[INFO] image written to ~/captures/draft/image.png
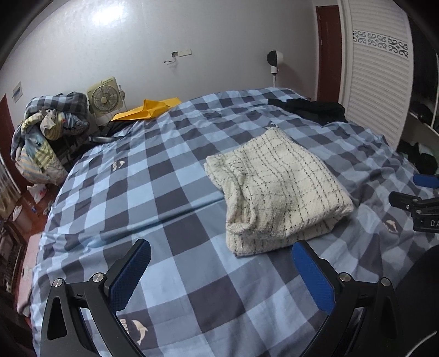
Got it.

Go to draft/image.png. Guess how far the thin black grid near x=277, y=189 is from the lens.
29.4 cm
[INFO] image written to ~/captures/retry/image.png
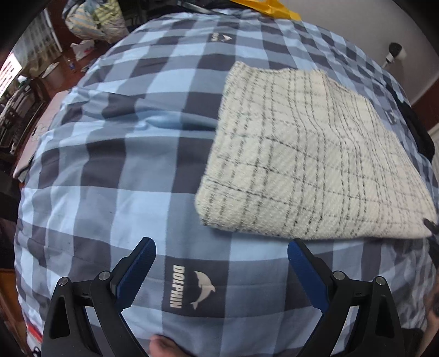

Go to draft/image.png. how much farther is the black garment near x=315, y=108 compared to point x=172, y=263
41.5 cm
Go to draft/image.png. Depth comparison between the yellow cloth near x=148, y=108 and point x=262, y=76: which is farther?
Point x=262, y=76
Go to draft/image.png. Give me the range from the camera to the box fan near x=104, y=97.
128.7 cm
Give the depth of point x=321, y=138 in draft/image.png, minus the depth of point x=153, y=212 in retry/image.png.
37.2 cm
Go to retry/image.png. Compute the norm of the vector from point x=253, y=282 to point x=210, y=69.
37.4 cm
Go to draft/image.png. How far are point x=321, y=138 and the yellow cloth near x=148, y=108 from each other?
88.0 cm
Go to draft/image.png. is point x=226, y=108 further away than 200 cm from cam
No
